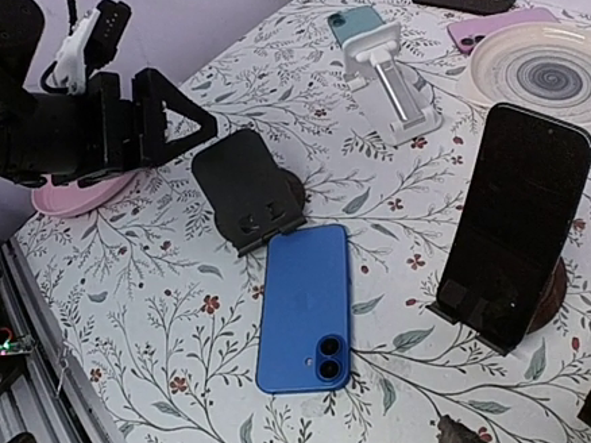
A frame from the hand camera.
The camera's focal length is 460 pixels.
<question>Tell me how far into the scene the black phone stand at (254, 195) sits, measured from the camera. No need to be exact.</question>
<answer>16 inches.</answer>
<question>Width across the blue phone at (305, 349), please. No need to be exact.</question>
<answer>3 inches.</answer>
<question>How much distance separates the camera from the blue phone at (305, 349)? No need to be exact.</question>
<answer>13 inches.</answer>
